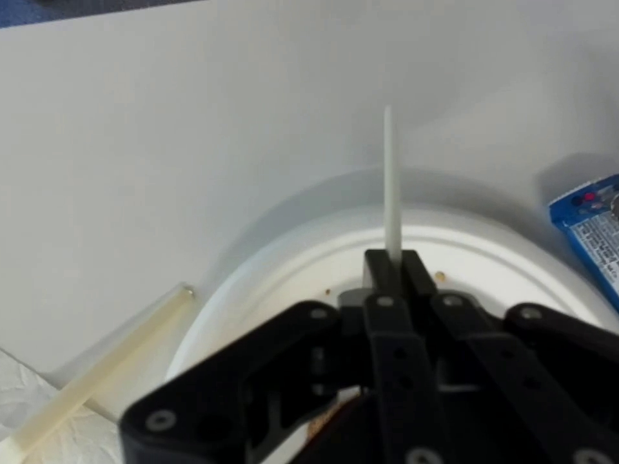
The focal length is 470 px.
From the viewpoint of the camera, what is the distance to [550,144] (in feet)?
0.83

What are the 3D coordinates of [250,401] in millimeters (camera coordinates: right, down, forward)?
(-12, 34, 95)

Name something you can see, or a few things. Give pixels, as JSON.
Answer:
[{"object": "knife", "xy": [391, 173]}]

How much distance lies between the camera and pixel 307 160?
239 millimetres

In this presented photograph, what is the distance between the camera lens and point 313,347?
112 millimetres

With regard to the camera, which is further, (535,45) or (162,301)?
(535,45)

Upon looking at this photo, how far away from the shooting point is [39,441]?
18.8 centimetres

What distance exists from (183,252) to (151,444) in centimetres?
15.0

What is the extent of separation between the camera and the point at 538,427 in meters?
0.08

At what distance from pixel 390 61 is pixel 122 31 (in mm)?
144

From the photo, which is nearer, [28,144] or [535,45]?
[28,144]

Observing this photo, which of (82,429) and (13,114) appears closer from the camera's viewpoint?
(82,429)

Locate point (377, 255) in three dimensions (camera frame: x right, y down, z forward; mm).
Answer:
(23, 8, 162)

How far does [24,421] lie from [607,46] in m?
0.35

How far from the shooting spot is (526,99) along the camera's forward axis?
0.847 ft

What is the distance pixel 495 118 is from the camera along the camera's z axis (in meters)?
0.25

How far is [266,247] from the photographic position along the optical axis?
0.21 m
